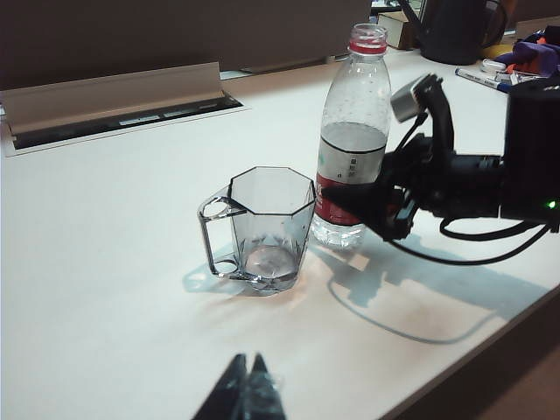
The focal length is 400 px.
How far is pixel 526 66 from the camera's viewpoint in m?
0.92

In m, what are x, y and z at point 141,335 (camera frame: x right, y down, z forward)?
(-0.127, 0.108, 0.346)

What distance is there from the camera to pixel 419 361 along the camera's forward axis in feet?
1.12

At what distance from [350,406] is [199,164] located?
389 mm

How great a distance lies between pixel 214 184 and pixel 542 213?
374 millimetres

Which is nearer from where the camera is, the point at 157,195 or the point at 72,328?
the point at 72,328

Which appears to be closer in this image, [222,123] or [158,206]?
[158,206]

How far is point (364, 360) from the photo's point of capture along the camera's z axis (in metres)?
0.34

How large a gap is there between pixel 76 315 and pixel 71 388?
0.234 ft

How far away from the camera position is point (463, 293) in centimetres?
40.4

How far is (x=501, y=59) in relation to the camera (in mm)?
967

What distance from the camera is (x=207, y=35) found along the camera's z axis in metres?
0.75

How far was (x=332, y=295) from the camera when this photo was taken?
1.290 ft

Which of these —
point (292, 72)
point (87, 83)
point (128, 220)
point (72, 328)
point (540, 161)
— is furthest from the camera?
point (292, 72)

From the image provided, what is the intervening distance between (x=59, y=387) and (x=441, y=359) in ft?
1.02

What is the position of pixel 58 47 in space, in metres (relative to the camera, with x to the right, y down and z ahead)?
(-0.360, -0.257, 0.626)

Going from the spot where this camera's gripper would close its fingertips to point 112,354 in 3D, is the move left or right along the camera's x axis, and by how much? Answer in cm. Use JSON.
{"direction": "left", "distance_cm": 13.6}

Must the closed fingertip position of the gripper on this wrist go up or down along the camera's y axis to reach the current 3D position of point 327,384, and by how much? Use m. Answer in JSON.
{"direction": "down", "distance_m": 0.101}

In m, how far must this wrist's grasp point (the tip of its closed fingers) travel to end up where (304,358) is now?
0.26

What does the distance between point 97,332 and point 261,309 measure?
143 millimetres

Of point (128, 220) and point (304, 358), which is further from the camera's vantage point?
point (128, 220)

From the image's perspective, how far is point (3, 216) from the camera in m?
0.46

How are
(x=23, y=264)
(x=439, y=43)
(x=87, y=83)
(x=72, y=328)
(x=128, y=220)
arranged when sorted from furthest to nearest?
(x=439, y=43) → (x=87, y=83) → (x=128, y=220) → (x=23, y=264) → (x=72, y=328)

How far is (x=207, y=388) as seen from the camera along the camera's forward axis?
31.2 cm

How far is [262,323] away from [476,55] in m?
0.98

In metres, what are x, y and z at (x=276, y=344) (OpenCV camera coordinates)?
(-0.010, 0.116, 0.346)

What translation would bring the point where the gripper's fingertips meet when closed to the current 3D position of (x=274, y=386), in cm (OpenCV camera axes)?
(-0.1, 10.1, 22.2)
